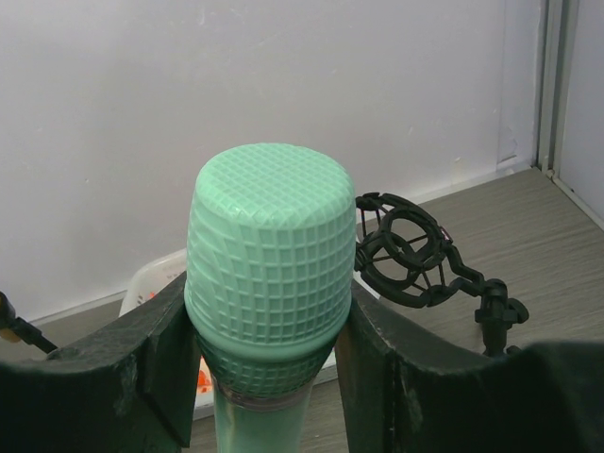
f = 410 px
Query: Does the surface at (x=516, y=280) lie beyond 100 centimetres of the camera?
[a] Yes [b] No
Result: b
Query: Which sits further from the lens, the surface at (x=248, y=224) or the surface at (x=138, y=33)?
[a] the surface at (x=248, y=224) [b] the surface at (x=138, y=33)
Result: b
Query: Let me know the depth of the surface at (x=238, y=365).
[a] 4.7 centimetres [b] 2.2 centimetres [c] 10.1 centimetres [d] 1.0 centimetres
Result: c
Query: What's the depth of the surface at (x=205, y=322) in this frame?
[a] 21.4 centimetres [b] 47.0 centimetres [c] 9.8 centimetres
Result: c
